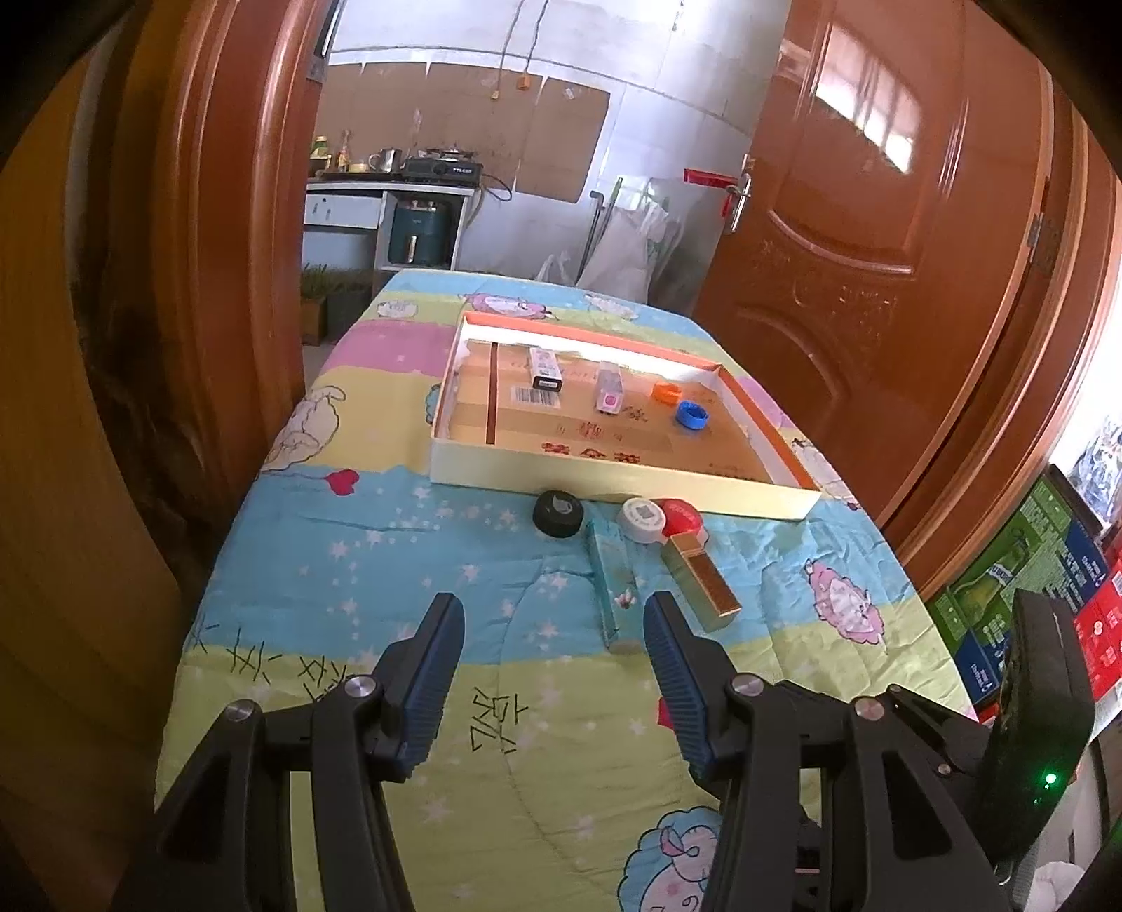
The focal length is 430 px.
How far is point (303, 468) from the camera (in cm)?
23.4
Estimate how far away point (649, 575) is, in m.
0.24
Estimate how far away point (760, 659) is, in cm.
21.3
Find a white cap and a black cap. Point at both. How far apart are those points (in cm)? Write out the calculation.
White cap: pixel (640, 520), depth ~ 26.1 cm
Black cap: pixel (559, 514), depth ~ 25.1 cm
Gap across the image ~ 5.0 cm
Depth gap = 26.1 - 25.1 = 1.0 cm
Straight-line distance = sqrt(gap across the image**2 + depth gap**2) = sqrt(5.0**2 + 1.0**2) = 5.1 cm
